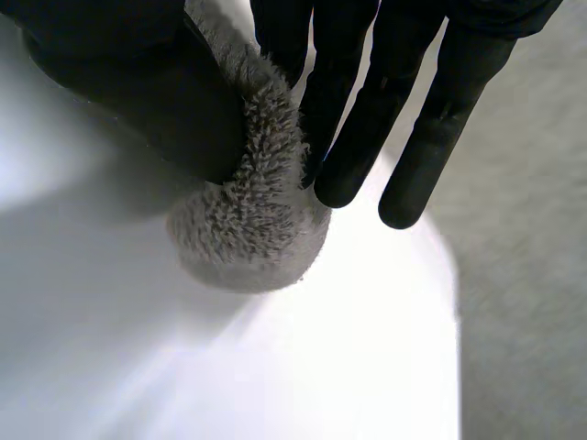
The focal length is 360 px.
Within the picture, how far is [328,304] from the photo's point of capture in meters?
0.274

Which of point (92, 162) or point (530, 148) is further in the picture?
point (530, 148)

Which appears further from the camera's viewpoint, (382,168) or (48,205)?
(382,168)

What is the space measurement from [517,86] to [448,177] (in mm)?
155

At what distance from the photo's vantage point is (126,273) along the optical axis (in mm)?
169

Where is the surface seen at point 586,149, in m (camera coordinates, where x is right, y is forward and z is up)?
(0.407, 0.492, 0.093)

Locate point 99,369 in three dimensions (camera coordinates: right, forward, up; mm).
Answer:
(-76, 142, -61)

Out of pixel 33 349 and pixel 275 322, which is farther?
pixel 275 322

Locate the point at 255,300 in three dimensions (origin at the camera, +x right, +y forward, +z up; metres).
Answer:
(-0.021, 0.221, -0.051)

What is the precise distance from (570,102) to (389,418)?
478 mm

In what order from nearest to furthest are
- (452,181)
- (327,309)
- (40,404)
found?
(40,404)
(327,309)
(452,181)

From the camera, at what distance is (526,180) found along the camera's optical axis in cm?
53.5

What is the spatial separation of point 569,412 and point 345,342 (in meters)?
0.663

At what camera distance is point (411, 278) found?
42.7cm

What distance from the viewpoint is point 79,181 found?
0.174 meters

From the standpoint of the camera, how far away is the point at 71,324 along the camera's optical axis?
0.466ft

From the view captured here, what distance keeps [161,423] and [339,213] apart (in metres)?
0.257

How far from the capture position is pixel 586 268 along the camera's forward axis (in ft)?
1.804

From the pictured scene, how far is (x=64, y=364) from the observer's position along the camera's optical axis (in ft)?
0.441

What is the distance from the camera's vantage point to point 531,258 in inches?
22.64

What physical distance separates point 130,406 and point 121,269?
0.059m

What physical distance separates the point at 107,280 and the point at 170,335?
1.51 inches

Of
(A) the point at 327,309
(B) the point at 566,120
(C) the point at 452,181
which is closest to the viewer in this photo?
(A) the point at 327,309
